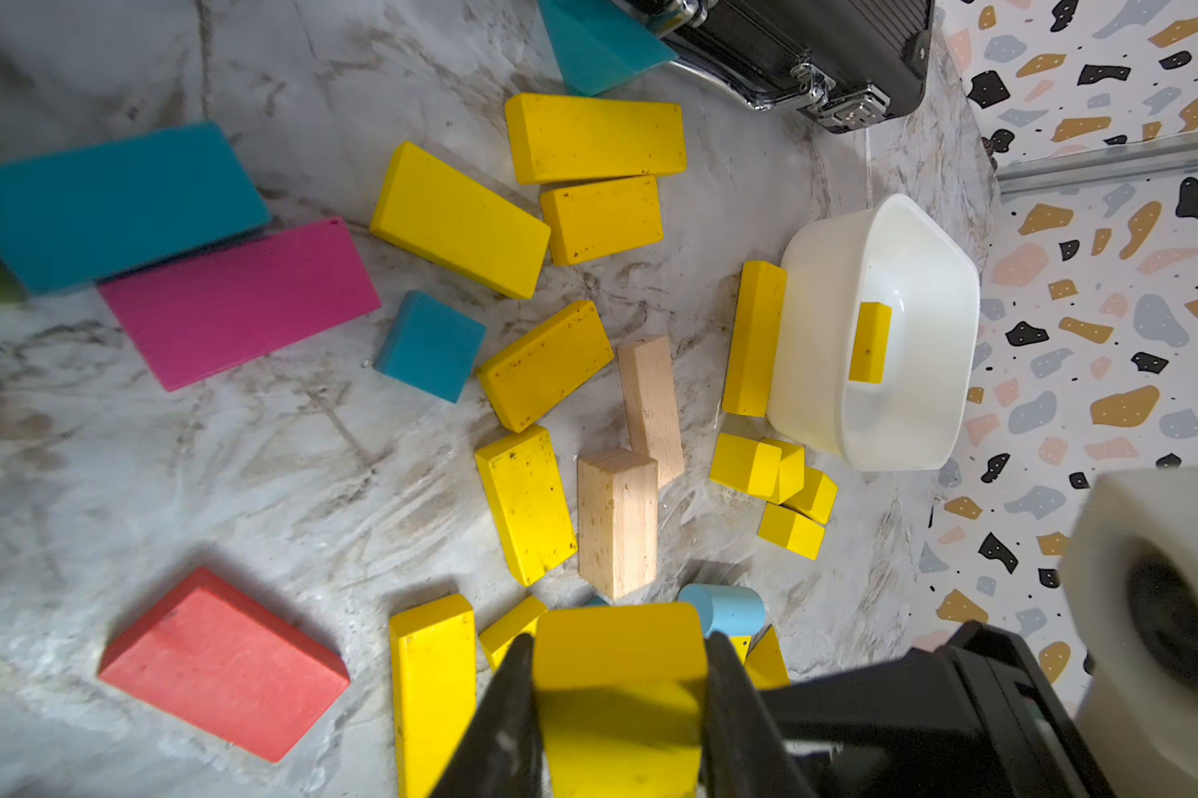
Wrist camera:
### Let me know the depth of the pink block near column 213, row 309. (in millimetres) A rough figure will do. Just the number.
133

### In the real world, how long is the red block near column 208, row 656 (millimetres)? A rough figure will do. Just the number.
60

